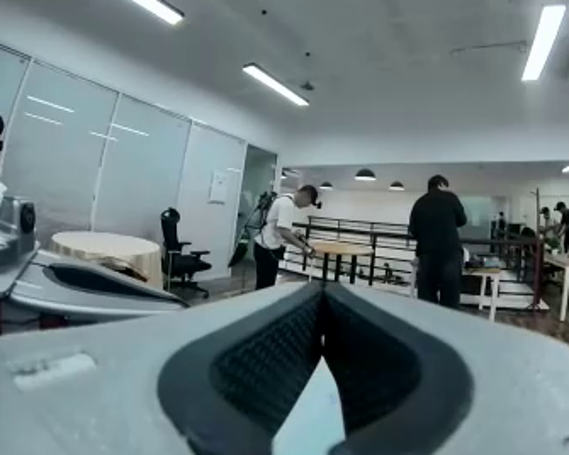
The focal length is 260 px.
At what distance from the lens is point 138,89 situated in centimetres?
272.5

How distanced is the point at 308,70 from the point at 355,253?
9.749 feet

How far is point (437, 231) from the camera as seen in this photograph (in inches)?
86.46

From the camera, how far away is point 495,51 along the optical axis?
7.206 ft

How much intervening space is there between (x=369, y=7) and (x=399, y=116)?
1.952 m

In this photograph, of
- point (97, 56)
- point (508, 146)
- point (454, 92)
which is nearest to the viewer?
point (97, 56)

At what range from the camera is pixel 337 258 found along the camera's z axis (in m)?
3.824

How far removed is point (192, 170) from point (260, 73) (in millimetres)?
1712

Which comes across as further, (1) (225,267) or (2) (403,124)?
(1) (225,267)

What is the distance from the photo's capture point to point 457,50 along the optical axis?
1759 mm

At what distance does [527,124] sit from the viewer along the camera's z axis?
253.3cm

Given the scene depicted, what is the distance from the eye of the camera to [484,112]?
113.60 inches

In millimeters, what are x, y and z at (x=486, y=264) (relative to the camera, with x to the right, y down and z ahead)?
(2172, 528, 2376)

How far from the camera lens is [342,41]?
9.445 ft

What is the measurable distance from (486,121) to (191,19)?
456.8cm

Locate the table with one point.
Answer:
(309, 447)

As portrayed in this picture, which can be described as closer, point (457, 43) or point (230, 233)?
point (457, 43)

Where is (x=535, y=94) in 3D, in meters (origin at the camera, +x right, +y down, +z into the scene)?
(3.774, -1.771, 2.372)
